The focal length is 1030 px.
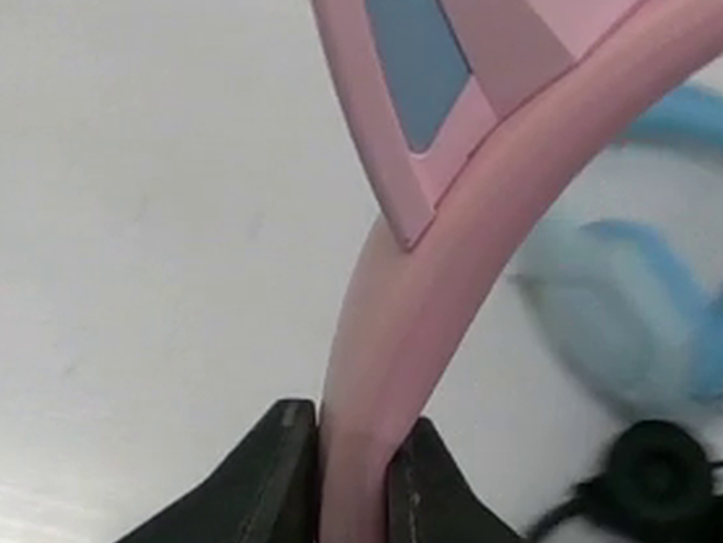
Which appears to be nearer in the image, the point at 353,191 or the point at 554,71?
the point at 554,71

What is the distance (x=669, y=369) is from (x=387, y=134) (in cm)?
48.5

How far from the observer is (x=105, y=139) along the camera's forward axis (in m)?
0.604

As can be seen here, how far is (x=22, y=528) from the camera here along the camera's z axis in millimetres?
521

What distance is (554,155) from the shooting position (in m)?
0.108

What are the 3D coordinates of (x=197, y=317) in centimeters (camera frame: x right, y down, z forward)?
(-9.2, 2.6, 58.3)

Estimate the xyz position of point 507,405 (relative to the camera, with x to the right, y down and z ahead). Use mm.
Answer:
(88, 81, 614)

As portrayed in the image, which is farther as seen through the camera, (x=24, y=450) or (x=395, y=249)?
(x=24, y=450)

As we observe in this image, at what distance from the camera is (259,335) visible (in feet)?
1.932

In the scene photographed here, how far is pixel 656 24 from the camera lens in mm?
103

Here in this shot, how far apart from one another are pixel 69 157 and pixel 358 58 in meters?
0.514

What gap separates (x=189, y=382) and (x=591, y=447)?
24.5 cm

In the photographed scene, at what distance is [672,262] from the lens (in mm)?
567

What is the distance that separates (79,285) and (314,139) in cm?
16.9

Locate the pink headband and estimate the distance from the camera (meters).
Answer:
[458,254], 0.113 meters

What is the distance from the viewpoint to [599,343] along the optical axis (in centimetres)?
56.6

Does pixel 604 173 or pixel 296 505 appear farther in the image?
pixel 604 173

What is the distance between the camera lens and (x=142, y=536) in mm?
97
